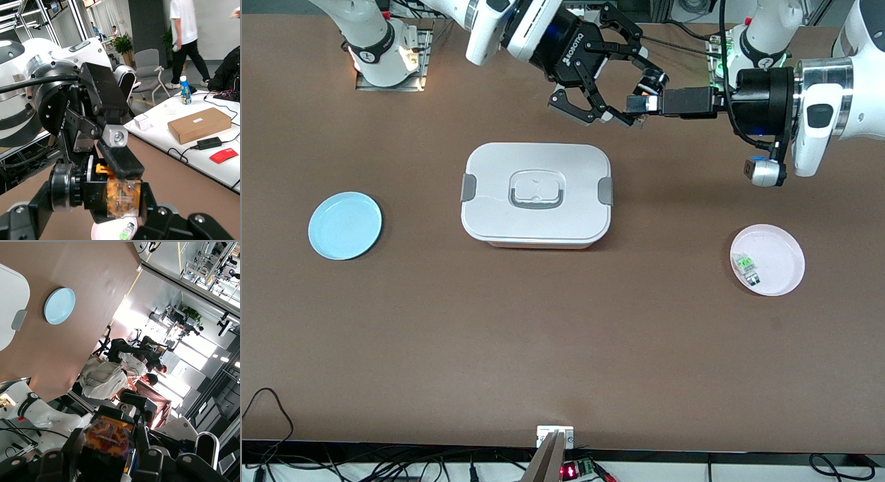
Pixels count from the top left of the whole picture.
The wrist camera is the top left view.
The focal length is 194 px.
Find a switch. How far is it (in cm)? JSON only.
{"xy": [122, 197], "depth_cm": 13.5}
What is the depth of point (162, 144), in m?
1.103
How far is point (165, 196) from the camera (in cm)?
80.4
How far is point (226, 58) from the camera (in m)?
1.581
